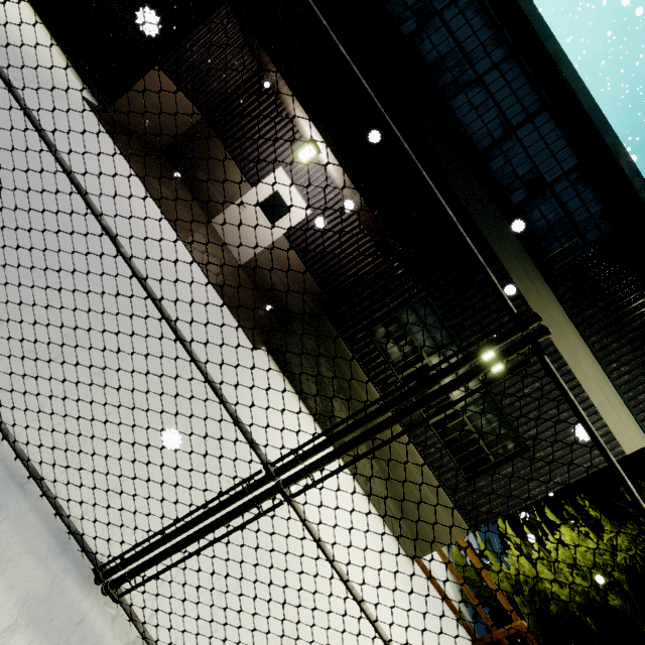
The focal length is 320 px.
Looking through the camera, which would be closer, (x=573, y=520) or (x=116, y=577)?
(x=116, y=577)

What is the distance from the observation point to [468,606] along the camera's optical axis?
349 inches

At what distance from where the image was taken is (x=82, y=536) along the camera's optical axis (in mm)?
2074

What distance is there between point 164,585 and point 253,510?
1.40 metres

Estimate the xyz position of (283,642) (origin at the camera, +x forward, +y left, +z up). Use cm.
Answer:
(310, 37, -308)

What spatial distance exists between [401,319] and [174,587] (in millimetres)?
5611

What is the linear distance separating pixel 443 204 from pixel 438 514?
7.56 meters

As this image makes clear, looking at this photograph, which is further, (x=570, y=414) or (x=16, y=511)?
(x=570, y=414)

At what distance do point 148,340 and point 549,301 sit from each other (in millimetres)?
7058

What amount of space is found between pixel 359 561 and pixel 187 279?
559 cm

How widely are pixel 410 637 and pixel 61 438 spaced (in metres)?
6.19

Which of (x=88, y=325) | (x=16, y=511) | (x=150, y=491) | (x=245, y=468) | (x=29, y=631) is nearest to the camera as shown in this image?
(x=29, y=631)

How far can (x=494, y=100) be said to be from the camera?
6.21 meters

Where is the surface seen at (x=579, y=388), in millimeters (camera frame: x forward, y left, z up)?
(6477, -5171, -1326)

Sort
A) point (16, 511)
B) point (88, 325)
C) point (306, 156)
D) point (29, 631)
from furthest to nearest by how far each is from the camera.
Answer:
point (306, 156)
point (88, 325)
point (16, 511)
point (29, 631)

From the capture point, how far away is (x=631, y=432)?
6461mm

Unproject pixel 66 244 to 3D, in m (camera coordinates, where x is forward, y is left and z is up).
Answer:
(3.63, 2.89, 0.88)

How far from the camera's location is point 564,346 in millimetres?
6422

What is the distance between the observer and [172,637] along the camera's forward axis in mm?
2293

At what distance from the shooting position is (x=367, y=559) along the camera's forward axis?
555 centimetres

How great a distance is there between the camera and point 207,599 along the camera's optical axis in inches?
105

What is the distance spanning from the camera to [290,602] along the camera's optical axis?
3449 millimetres
